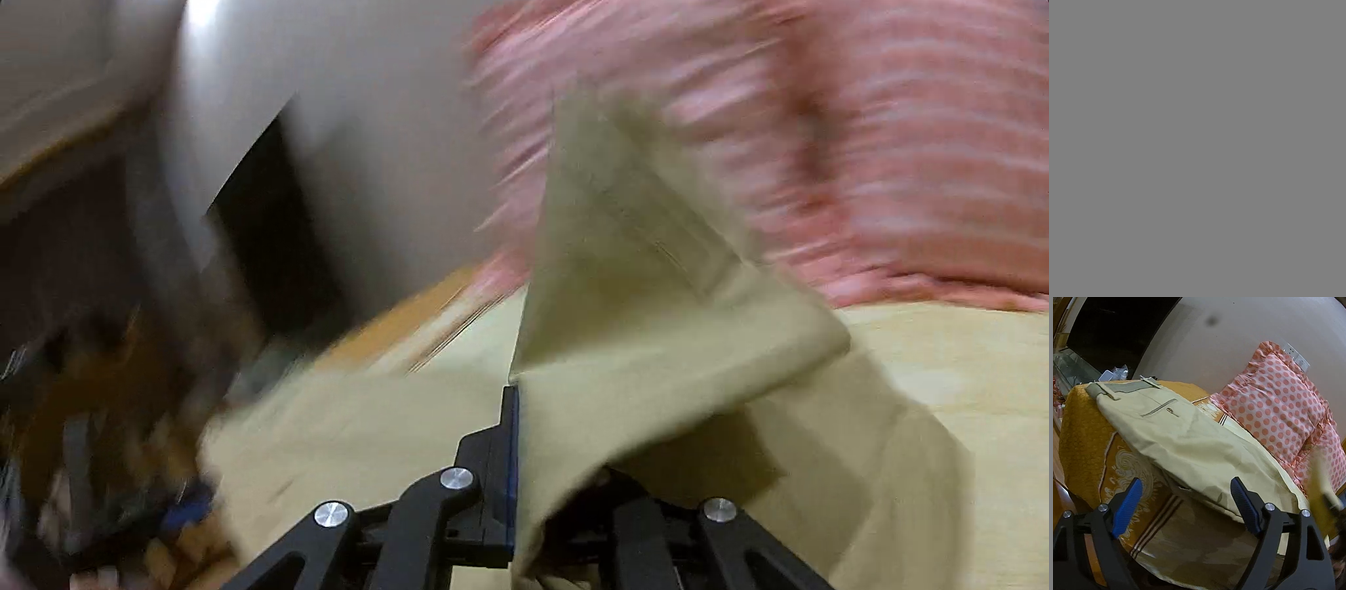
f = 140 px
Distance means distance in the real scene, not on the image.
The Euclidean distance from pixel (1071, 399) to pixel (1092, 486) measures 8 inches.
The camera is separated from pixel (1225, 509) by 5 inches.
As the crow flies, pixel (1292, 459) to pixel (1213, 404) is 18 inches.
